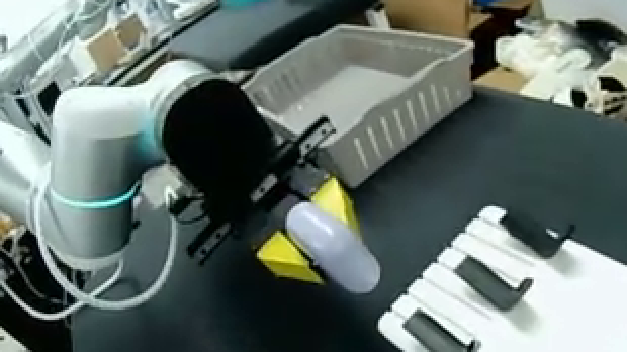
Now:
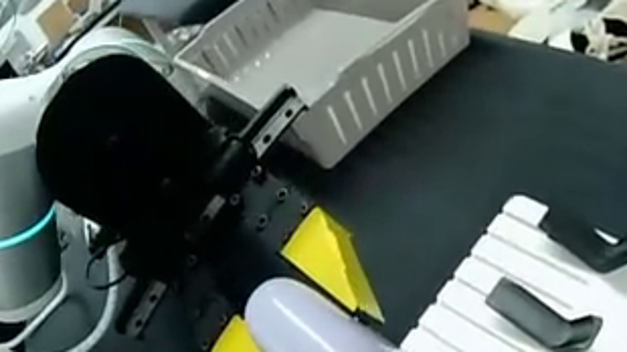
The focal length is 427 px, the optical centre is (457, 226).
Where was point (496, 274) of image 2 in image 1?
[464, 255]
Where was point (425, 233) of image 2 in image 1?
[420, 233]
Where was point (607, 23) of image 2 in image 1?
[602, 80]
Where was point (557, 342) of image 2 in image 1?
[506, 304]
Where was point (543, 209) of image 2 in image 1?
[502, 212]
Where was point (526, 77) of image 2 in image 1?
[514, 124]
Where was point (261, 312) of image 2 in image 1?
[296, 219]
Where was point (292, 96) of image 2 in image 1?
[326, 122]
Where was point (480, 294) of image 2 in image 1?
[454, 272]
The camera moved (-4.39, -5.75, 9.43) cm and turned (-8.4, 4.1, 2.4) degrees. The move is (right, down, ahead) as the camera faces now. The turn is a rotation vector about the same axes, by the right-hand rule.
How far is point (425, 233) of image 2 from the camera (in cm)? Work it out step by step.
Same point in image 1: (420, 233)
Lens distortion: small
Without the rotation = (420, 233) rotated by (8.4, -4.1, -2.4) degrees = (387, 172)
Shift in y = 172 − 233 = -61 px
Pixels from centre = 172 − 226 = -54 px
Depth = (focal length × move down − pixels from centre × move ahead) ÷ shift = (427 × (-5.75) − (-54) × 9.43) ÷ (-61) = (-2455.25 − (-509.22)) ÷ (-61) = -1946.03 ÷ (-61) = 31.9 cm
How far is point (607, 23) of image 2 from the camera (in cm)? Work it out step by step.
Same point in image 1: (602, 80)
Lens distortion: too large to triangulate
Estimated depth ≈ 65.0 cm
